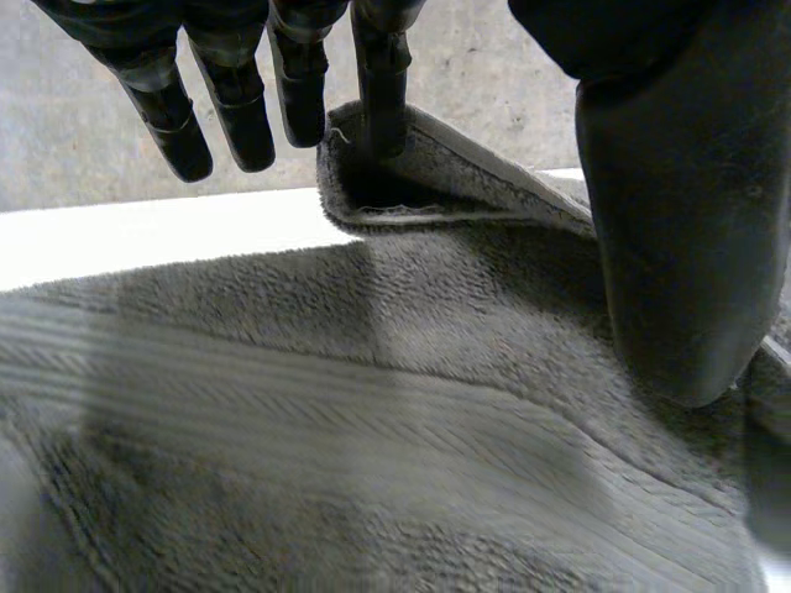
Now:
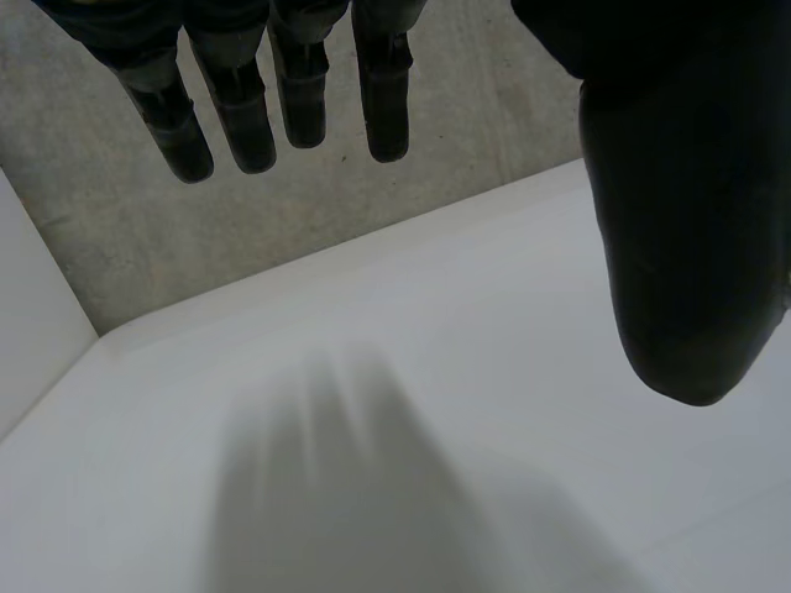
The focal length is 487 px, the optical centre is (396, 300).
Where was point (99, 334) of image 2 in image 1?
out of view
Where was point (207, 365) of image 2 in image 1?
out of view
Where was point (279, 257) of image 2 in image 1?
[120, 194]
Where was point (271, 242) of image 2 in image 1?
[113, 177]
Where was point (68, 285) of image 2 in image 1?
out of view
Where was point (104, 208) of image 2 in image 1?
out of view
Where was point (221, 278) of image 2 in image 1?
[49, 200]
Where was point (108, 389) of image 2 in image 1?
out of view
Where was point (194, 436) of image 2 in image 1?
out of view
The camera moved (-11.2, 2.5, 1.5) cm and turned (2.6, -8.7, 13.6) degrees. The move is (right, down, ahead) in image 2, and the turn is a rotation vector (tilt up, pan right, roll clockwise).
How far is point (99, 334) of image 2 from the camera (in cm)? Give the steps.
Same point in image 1: out of view, so can't triangulate
Estimated depth ≈ 59.3 cm
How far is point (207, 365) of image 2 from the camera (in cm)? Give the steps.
Same point in image 1: out of view, so can't triangulate
Estimated depth ≈ 40.0 cm
